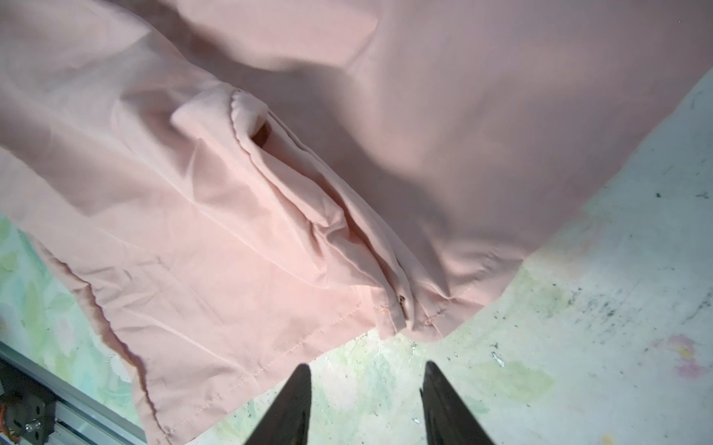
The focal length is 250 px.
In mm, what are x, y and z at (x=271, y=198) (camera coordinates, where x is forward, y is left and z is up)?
(133, 48, 16)

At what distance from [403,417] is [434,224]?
14.8 cm

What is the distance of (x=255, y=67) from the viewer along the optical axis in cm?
18.6

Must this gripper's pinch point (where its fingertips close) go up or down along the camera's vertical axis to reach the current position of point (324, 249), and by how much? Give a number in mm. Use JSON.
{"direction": "up", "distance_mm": 41}

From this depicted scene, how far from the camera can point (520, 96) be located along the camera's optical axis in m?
0.16

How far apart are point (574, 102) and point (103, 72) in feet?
0.91

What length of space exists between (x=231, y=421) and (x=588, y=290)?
0.31 m

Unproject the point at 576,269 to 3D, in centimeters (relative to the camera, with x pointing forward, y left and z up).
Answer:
(16.2, -13.8, -2.3)

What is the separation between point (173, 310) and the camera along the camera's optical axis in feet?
0.78

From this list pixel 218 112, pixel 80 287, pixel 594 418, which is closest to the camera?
pixel 218 112

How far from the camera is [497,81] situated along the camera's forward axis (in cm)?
15.8

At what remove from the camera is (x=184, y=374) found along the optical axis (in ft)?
0.81

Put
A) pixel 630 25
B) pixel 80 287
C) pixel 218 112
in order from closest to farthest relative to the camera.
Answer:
pixel 218 112 < pixel 630 25 < pixel 80 287

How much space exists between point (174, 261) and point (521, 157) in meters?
0.29

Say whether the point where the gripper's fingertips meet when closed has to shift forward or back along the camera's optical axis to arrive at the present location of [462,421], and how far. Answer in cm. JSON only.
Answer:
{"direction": "back", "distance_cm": 2.8}

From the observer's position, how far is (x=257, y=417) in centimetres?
23.3

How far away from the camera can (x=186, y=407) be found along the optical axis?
25.2cm

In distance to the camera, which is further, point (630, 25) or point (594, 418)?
point (594, 418)

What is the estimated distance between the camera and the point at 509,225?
0.17 metres

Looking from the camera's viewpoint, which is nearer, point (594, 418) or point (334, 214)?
point (334, 214)

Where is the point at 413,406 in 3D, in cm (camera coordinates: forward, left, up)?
(19.8, -4.0, -13.0)

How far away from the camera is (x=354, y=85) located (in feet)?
0.57

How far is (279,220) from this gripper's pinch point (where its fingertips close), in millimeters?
86

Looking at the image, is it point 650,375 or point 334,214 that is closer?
point 334,214

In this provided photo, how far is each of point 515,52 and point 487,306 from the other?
0.507 ft

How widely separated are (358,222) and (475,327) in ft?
0.38

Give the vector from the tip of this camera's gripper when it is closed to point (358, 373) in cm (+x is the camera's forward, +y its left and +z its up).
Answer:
(11.2, 0.2, -5.9)
